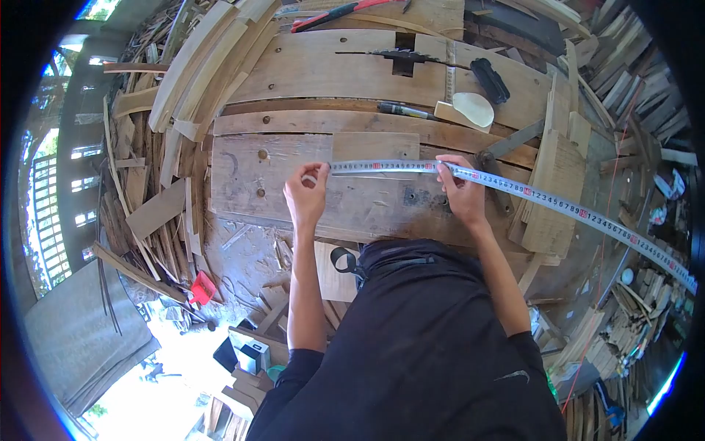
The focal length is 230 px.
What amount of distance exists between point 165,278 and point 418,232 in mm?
2364

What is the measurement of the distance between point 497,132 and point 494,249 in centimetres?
26.9

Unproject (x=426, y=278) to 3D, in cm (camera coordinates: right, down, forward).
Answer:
(10.1, 8.1, 32.4)

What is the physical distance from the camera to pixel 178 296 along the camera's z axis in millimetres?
1753

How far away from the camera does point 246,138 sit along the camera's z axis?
1.597 ft

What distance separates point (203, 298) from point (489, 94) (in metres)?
2.44

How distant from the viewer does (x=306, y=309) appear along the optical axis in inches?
15.15

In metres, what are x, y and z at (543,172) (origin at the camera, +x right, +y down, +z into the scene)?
(0.394, -0.111, 0.354)

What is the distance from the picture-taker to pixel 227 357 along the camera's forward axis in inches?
43.45

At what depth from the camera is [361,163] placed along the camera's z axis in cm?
42.5

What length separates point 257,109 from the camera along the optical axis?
0.47 m

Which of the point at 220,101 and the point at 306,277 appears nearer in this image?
the point at 306,277

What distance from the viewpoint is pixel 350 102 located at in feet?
1.47

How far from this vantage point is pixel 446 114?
40.1cm

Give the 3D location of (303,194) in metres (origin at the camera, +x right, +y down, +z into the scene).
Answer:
(-0.097, -0.051, 0.388)

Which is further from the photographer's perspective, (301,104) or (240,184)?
(240,184)

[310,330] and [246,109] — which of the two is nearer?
[310,330]

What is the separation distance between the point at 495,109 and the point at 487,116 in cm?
5.1

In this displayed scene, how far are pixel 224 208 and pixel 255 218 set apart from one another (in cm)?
10.5

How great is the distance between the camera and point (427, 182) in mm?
454

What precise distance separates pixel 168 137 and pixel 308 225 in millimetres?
1703
